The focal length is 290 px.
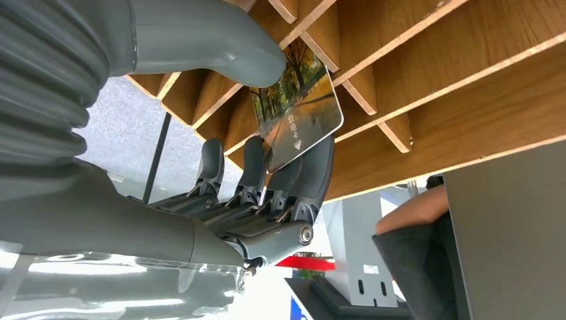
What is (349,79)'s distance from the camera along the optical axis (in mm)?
140

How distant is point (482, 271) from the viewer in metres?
0.13

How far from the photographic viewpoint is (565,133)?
0.11 metres

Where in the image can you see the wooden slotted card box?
[427,87]
